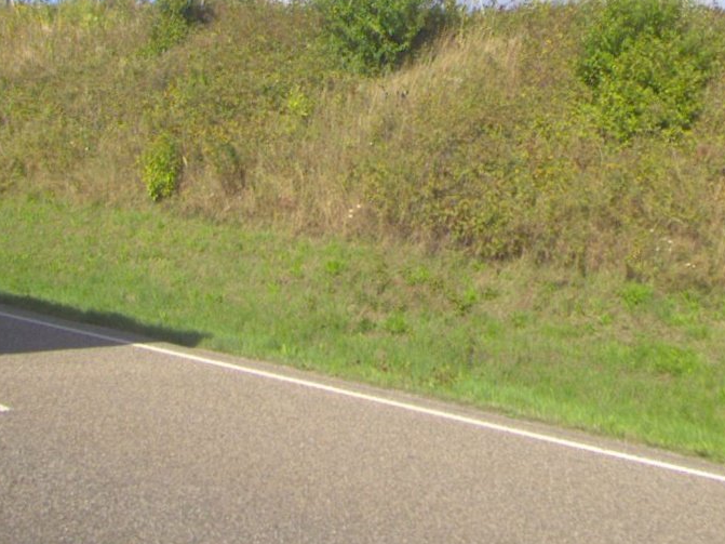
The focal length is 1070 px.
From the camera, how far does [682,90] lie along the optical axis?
17879mm

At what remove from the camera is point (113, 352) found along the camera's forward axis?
10518 millimetres

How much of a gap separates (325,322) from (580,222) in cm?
399

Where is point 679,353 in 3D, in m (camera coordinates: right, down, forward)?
(3.97, 0.97, 13.63)

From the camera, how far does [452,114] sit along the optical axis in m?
18.5

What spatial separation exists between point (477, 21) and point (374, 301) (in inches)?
425

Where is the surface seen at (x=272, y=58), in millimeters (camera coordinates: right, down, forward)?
(-2012, -4553, 23481)

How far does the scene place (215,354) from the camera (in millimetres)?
11356

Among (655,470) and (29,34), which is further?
(29,34)

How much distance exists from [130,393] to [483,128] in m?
10.9

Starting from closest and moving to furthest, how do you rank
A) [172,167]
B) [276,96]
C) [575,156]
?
[575,156], [172,167], [276,96]

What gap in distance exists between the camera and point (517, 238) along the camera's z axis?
16.0 m

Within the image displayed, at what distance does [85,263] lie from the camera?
717 inches

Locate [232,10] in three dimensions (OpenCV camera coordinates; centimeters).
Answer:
(-335, -648, 2709)

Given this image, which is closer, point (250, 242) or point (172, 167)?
point (250, 242)

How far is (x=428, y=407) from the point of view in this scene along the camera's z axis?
384 inches

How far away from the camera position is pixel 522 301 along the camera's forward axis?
600 inches

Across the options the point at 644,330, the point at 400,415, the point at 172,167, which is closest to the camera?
the point at 400,415

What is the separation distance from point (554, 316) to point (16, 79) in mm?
15725

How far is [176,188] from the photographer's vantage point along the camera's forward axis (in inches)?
794

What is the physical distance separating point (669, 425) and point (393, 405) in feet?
13.2

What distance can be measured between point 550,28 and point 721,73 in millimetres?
4584

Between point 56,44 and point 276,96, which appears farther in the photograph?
point 56,44
